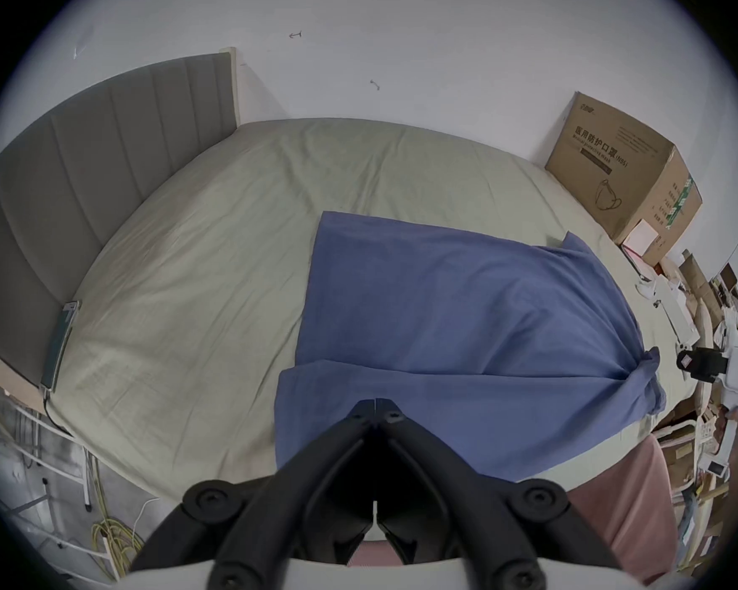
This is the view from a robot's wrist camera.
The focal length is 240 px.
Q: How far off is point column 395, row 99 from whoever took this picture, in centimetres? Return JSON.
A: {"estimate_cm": 76.0}
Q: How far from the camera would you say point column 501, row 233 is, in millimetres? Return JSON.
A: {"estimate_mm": 395}
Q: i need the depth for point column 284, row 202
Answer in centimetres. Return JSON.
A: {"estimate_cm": 37.4}
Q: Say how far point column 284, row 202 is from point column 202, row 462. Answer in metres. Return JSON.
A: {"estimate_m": 0.383}
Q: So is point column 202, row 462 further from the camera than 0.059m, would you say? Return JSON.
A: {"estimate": true}
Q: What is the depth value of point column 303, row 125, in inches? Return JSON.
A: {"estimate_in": 27.9}
